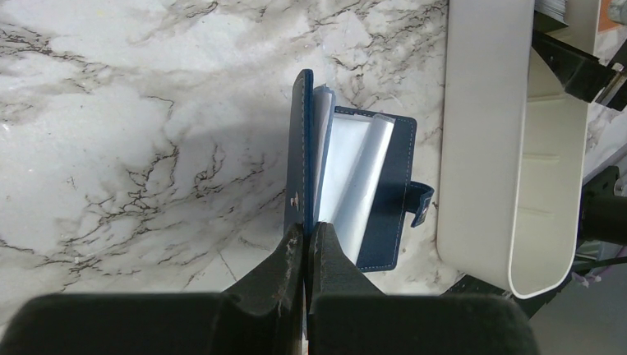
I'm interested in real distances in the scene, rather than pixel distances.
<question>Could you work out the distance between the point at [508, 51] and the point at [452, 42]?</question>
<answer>5.9cm</answer>
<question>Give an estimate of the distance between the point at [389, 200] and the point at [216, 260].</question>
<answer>11.9cm</answer>
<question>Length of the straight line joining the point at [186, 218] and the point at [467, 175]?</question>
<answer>22.3cm</answer>
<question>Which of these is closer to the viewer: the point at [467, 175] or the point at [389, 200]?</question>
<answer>The point at [389, 200]</answer>
